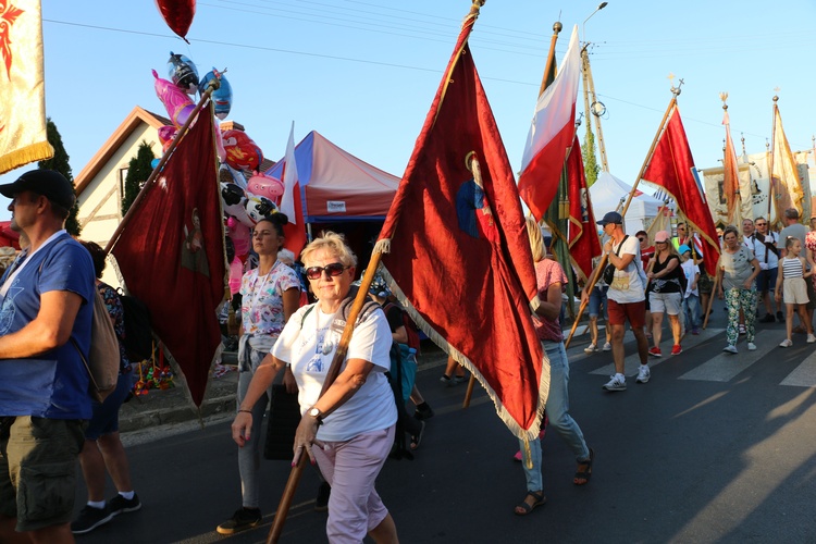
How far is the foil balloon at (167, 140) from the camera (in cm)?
782.0
